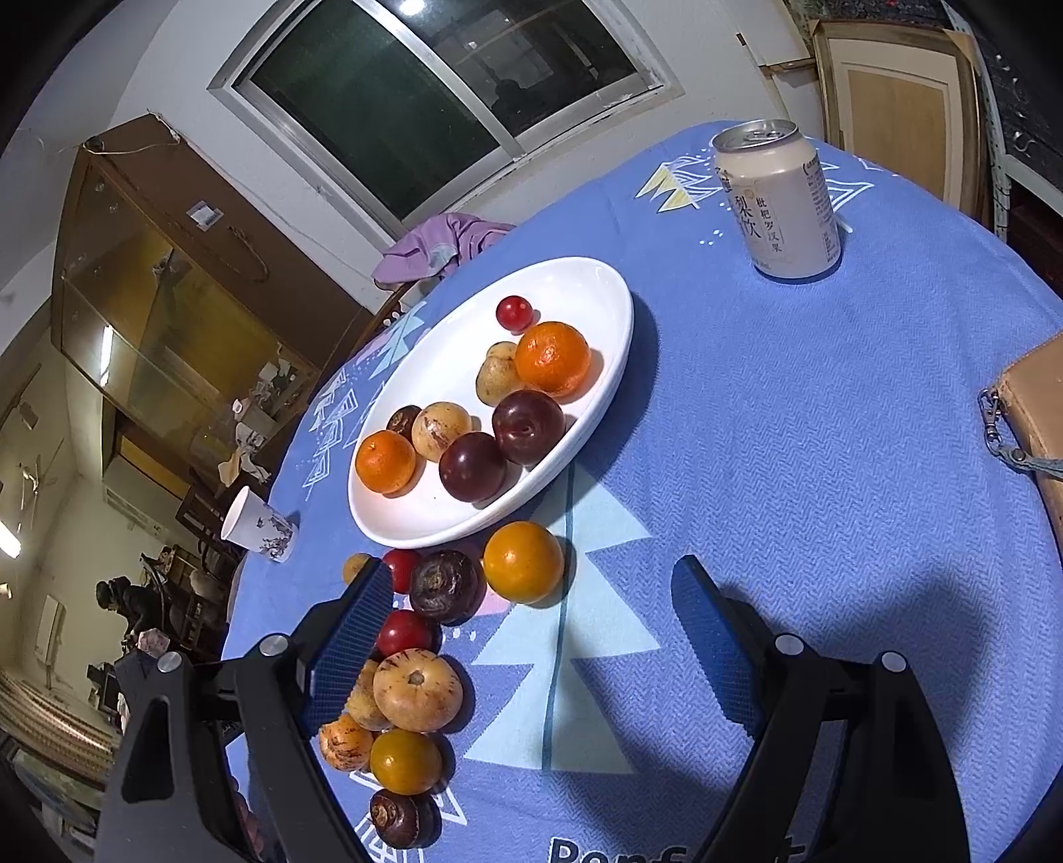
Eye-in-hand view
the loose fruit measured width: 3.7 cm
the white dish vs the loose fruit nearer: the loose fruit
